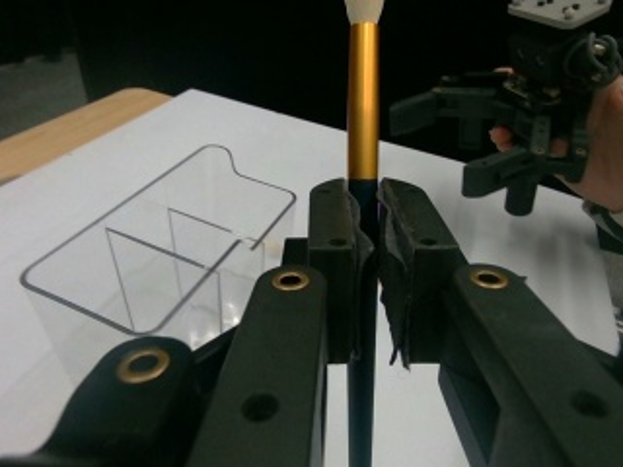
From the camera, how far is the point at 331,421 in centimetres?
23.5

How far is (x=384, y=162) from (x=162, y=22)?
921mm

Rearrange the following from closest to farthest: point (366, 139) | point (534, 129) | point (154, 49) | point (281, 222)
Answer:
point (366, 139)
point (281, 222)
point (534, 129)
point (154, 49)

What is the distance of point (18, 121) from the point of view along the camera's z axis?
1757 millimetres

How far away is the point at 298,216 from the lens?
0.38m

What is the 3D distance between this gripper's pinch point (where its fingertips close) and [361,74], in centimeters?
4.1

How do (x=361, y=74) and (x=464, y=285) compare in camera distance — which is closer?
(x=464, y=285)

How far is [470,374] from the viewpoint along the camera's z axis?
7.5cm

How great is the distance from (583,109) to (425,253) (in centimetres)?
25.9

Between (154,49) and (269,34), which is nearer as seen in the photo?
(269,34)

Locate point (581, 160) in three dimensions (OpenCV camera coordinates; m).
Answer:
(0.160, -0.043, 0.240)

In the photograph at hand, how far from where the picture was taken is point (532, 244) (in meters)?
0.38

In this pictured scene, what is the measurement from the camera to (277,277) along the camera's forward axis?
0.08 m

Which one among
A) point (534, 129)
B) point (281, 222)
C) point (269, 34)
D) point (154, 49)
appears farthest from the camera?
point (154, 49)

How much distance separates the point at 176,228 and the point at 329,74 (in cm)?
72.9

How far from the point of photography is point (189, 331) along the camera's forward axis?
0.17m

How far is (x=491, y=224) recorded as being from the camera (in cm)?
39.5

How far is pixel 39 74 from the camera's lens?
213.2 centimetres

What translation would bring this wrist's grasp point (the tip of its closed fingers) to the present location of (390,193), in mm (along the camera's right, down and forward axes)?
(3, -12, -10)

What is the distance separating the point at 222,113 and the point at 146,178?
16.2cm

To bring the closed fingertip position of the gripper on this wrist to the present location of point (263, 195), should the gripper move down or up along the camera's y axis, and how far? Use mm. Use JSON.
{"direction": "up", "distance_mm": 25}

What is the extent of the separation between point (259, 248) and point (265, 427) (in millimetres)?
171

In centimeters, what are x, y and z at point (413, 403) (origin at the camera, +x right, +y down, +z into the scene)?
(6.1, 10.1, 24.7)

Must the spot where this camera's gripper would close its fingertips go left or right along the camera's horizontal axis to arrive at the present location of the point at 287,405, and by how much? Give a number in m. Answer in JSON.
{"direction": "left", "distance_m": 0.019}

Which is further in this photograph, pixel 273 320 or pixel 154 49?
pixel 154 49

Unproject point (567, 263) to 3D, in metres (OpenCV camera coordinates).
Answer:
(0.226, 0.027, 0.359)

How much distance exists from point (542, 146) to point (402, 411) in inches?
7.07
